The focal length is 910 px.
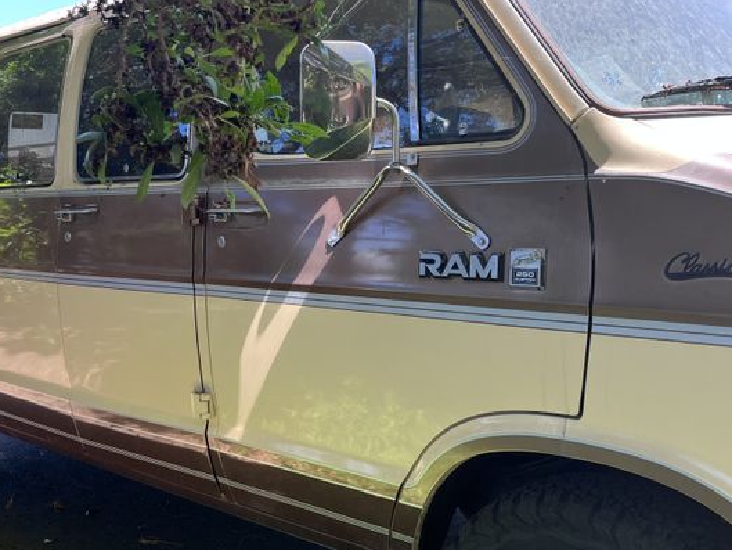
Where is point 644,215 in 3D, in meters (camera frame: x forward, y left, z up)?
(2.22, -0.67, 0.14)

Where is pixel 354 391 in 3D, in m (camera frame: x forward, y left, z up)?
(2.83, 0.03, -0.36)

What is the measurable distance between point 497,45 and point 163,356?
1.71m

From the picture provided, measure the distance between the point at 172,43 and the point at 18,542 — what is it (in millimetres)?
3311

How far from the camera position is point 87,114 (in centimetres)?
376

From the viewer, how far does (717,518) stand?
2282 mm

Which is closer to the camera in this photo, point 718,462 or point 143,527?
point 718,462

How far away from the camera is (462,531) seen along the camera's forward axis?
2648mm

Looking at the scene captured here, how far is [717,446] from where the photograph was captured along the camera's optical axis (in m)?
2.09

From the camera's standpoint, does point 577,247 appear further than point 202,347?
No

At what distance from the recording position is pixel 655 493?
2353 millimetres

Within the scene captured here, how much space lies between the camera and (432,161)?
8.77ft

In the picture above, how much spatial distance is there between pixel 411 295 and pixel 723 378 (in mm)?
904

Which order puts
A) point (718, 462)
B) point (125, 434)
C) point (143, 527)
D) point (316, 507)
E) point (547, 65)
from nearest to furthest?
point (718, 462) < point (547, 65) < point (316, 507) < point (125, 434) < point (143, 527)

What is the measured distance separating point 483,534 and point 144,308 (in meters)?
1.62

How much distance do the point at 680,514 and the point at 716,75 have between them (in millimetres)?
1315

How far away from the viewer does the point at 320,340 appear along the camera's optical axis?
9.51ft

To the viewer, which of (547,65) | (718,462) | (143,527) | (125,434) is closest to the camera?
(718,462)

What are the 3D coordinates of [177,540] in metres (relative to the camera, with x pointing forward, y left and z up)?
(4.50, 0.94, -1.33)

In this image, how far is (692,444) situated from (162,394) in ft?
6.67

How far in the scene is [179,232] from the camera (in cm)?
336

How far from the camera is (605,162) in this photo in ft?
7.61

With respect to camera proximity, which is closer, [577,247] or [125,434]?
[577,247]
